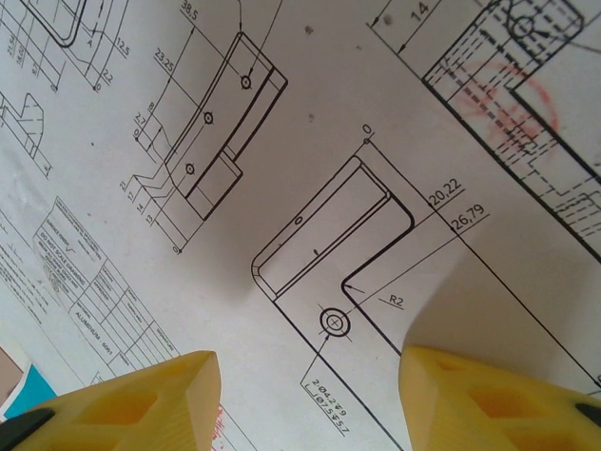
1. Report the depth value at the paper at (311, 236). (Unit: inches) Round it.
4 inches.
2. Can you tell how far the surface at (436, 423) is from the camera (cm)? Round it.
7 centimeters.
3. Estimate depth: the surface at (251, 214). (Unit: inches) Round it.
4 inches.
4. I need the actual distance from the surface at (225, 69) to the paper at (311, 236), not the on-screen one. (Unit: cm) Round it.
4 centimeters.
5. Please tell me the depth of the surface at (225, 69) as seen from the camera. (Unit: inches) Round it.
3 inches.
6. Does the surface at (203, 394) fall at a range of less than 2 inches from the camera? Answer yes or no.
No.
